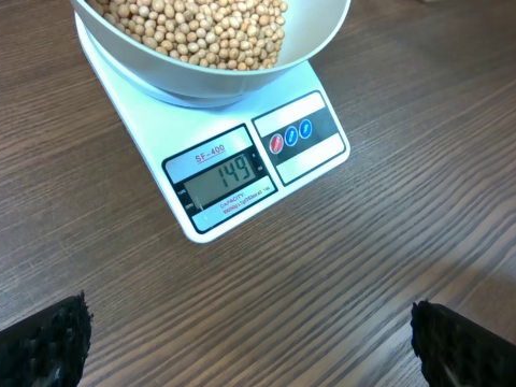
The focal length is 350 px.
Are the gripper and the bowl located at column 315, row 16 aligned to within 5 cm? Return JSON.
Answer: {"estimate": false}
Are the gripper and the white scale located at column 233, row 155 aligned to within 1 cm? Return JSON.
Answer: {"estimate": false}
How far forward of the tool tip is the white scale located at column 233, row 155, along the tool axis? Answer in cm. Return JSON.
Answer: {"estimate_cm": 16.4}
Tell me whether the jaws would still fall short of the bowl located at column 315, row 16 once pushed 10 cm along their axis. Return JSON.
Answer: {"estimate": true}
